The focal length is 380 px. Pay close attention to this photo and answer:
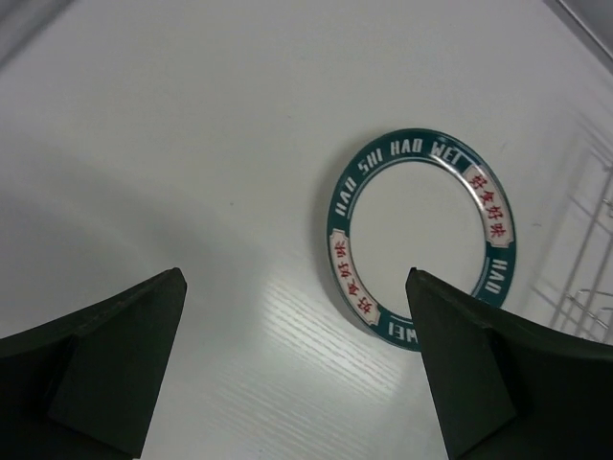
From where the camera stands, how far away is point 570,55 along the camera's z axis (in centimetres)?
40.6

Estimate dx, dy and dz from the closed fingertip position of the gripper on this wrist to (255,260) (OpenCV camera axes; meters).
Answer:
(-0.033, 0.003, 0.124)

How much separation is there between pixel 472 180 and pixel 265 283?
20.5 cm

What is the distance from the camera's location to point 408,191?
31.9cm

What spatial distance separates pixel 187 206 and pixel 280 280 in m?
0.085

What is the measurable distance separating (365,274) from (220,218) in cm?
12.0

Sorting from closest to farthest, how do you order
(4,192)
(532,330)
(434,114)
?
(532,330) < (4,192) < (434,114)

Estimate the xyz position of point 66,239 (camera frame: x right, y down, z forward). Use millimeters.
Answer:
(-155, 5, 237)

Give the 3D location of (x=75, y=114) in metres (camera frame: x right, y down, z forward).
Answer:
(-0.156, -0.077, 0.247)

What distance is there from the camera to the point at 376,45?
32.7 centimetres

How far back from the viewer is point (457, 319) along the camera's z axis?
0.099 metres

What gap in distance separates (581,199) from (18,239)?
1.607 ft

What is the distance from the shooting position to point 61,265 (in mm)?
235

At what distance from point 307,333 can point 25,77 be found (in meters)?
0.256

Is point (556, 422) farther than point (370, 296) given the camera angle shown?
No

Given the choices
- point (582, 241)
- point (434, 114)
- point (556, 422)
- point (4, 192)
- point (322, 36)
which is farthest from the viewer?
point (582, 241)

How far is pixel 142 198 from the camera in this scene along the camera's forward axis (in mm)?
254

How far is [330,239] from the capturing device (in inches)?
11.03

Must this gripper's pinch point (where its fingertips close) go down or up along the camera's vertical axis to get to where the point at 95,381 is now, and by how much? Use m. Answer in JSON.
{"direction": "down", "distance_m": 0.017}

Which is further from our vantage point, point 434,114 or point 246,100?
point 434,114

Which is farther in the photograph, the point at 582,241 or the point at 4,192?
the point at 582,241

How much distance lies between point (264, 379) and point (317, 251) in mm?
100

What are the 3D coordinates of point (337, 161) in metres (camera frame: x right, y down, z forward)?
(0.022, -0.056, 0.302)

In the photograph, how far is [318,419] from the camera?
27.4cm

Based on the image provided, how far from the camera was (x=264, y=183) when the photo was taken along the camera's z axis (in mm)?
282

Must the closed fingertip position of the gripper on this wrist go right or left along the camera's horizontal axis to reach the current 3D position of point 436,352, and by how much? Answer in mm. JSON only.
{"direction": "right", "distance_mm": 46}

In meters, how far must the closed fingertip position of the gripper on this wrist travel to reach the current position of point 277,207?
0.139
